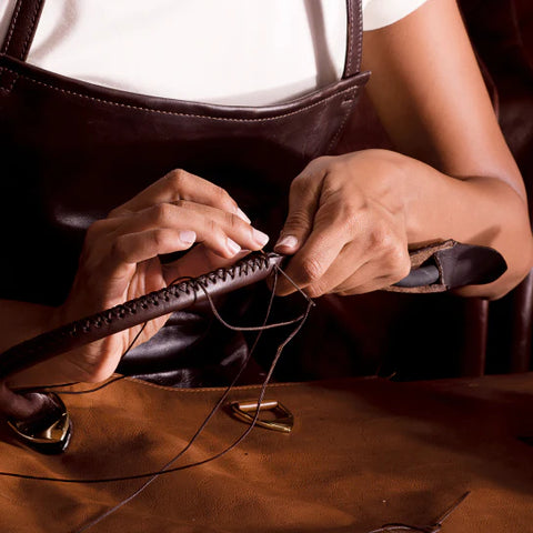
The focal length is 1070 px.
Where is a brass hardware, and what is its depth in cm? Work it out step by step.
Location: (265, 405)
Edges: (230, 405), (293, 422)
Apparent span = √((293 − 230)² + (422 − 405)²) = 65 px
True span ≈ 4.0 cm
Depth = focal length × true span / apparent span = 1070 × 4.0 / 65 = 65.8 cm
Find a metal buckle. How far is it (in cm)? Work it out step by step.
Location: (46, 429)
Edges: (19, 438), (70, 422)
Apparent span = √((70 − 19)² + (438 − 422)²) = 53 px
True span ≈ 3.0 cm
Depth = focal length × true span / apparent span = 1070 × 3.0 / 53 = 60.6 cm
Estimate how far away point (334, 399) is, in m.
0.687
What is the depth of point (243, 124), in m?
0.675
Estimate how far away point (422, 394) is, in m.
0.695
